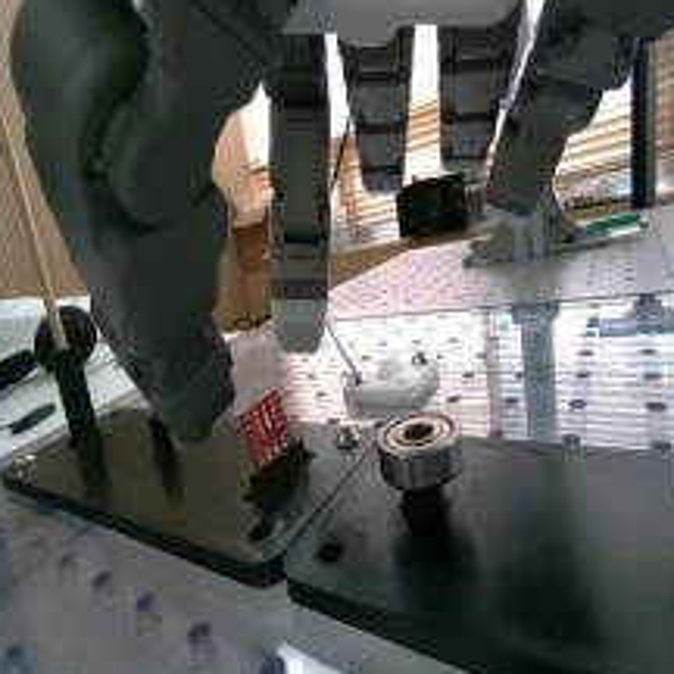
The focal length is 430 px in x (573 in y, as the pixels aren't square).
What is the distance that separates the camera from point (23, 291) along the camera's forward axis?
2.14 metres

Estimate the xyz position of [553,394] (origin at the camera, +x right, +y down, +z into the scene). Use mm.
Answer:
(89, 18, 175)

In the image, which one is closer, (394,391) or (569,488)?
(569,488)

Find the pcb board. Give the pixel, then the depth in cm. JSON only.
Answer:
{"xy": [266, 429], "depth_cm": 15.2}

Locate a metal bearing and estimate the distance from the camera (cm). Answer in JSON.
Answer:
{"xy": [419, 447], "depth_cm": 11.2}

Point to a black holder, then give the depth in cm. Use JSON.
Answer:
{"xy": [279, 478], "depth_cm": 14.8}

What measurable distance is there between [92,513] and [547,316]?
0.843 feet

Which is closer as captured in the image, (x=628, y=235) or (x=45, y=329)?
(x=628, y=235)

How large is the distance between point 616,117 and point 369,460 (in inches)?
100.59

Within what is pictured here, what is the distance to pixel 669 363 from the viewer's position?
175mm

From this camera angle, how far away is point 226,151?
3.40m

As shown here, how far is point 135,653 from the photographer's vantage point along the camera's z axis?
108 millimetres

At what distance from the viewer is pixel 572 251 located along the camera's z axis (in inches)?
17.09

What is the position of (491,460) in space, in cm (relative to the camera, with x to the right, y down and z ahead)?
(4.8, 2.9, 13.2)

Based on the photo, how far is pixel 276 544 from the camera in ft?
0.40

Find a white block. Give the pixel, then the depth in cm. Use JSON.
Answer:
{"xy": [394, 385], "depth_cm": 20.3}

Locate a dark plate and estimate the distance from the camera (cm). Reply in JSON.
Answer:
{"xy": [191, 519], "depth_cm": 14.3}

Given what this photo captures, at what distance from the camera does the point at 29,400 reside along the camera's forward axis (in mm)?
699

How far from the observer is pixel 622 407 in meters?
0.15

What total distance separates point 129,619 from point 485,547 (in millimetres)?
97

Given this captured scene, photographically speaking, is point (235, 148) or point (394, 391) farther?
point (235, 148)

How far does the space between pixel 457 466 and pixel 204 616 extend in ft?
0.24
